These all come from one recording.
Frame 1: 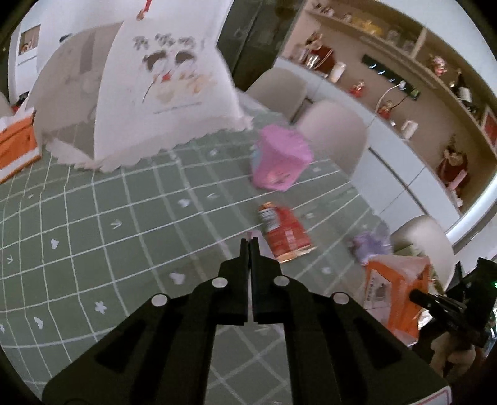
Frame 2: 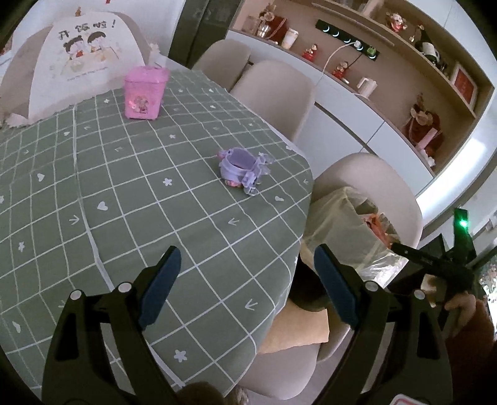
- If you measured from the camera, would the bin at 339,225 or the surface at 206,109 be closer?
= bin at 339,225
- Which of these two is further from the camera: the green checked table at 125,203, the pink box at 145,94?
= pink box
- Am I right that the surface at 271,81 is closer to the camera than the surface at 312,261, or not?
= no
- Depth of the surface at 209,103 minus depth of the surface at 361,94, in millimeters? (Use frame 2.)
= -426
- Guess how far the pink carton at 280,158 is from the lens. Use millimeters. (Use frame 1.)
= 279
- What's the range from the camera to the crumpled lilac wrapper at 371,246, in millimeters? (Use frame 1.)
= 287
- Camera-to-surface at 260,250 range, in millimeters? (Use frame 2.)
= 243
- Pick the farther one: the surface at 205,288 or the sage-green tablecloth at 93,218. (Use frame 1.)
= sage-green tablecloth at 93,218
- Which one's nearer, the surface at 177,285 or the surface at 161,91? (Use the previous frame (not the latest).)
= surface at 177,285
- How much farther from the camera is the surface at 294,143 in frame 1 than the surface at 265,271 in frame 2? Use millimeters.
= 61
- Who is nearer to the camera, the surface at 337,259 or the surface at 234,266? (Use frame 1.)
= surface at 234,266
